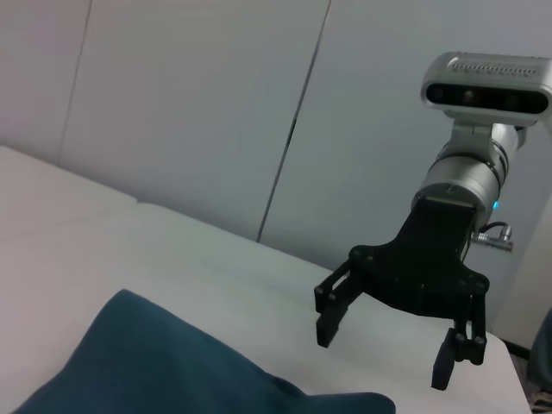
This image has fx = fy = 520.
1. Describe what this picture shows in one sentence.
A robot arm with a black two-fingered gripper and a silver camera hangs over a white table with dark teal fabric on it, in front of grey panels.
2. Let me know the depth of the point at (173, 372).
About 42 centimetres.
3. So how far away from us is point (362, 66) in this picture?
About 80 centimetres.
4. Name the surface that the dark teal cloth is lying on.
The cloth is lying on a white table.
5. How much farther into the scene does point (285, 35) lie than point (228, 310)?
About 24 centimetres.
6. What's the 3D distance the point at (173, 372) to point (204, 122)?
About 53 centimetres.
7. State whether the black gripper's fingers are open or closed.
The gripper's fingers are open.
